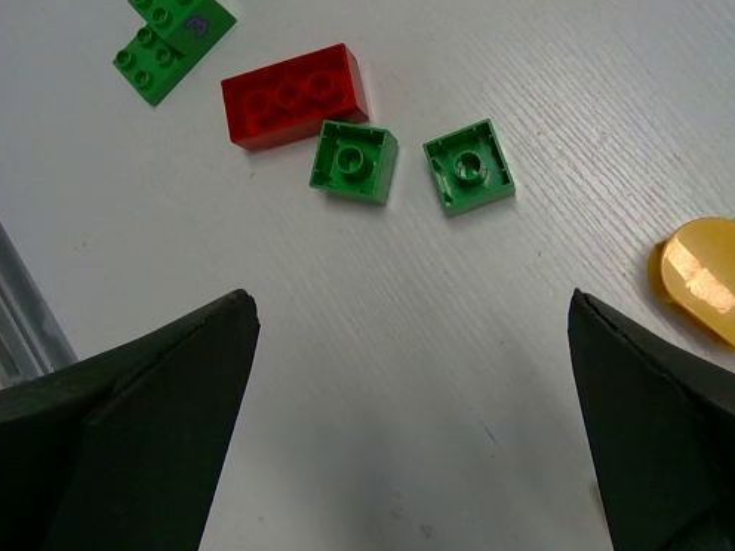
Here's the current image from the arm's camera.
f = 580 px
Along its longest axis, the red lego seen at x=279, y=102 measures 6.6 centimetres.
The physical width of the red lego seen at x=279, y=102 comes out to 3.6 centimetres.
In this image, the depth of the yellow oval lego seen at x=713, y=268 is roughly 22.2 centimetres.
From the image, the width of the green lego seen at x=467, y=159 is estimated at 3.3 centimetres.
